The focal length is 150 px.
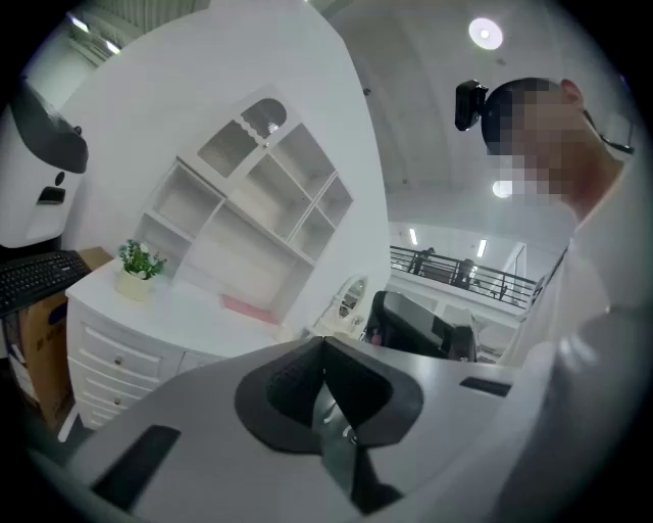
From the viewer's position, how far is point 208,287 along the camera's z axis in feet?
2.688

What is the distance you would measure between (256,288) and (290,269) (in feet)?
0.992

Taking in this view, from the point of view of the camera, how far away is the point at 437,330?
0.414ft

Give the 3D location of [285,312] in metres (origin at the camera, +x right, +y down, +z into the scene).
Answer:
(-0.294, 0.379, 1.094)

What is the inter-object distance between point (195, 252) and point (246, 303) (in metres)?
0.490

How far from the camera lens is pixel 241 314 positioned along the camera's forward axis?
83.4 cm

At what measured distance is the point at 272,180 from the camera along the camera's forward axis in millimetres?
898

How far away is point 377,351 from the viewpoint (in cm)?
7.7

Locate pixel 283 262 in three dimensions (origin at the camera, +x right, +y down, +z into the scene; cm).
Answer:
(-32.0, 0.8, 116.0)

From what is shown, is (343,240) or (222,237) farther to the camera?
(343,240)

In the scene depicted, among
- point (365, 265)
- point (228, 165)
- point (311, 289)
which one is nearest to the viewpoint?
point (228, 165)

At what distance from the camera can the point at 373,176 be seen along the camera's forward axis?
172.9cm

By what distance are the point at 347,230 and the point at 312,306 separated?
33.84 inches

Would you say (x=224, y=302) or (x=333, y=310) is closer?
(x=224, y=302)

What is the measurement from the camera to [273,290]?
1154 millimetres

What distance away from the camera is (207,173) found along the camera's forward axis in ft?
1.702

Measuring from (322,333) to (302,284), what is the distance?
814mm

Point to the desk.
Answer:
[194, 317]
